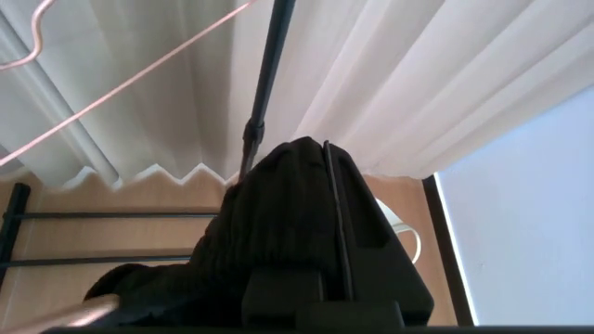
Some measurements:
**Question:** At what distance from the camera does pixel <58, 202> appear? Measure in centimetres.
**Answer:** 111.5 cm

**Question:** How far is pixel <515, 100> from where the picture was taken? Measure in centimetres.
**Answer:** 93.6 cm

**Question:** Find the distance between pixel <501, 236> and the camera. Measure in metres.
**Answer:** 1.134 m

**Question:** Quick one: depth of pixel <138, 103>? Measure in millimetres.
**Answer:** 831 mm

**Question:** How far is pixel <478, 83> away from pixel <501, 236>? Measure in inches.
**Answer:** 25.1 in

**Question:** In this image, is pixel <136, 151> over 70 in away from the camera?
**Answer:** no

